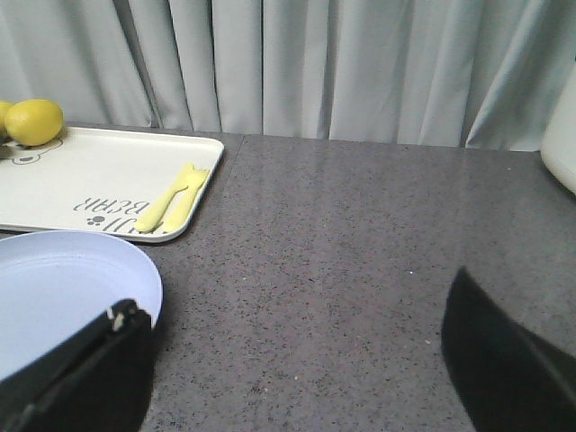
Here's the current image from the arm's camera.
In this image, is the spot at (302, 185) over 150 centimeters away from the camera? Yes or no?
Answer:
no
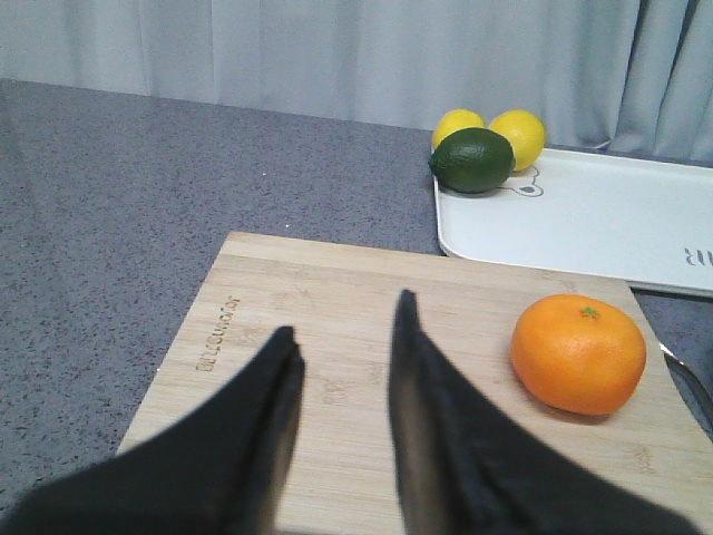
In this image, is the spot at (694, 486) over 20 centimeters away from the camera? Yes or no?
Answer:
yes
